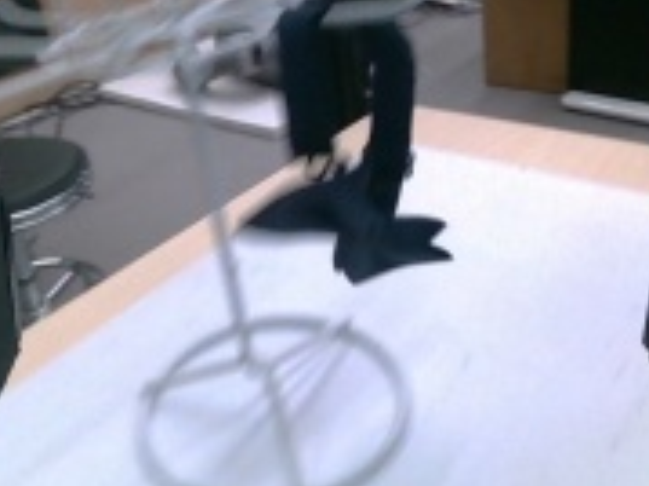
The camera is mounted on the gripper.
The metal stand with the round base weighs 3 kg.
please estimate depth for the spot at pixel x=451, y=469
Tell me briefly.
I'd say 36.6 centimeters.

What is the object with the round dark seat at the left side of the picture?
It is a stool with a dark padded seat.

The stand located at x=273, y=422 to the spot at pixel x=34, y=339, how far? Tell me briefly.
I'd say 19.7 centimeters.

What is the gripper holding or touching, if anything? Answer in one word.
Nothing

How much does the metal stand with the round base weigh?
3 kg

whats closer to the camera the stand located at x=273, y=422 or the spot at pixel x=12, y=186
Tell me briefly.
It's the stand located at x=273, y=422.

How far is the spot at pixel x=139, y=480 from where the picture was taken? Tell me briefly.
37.5 centimeters.

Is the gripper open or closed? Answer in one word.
Open

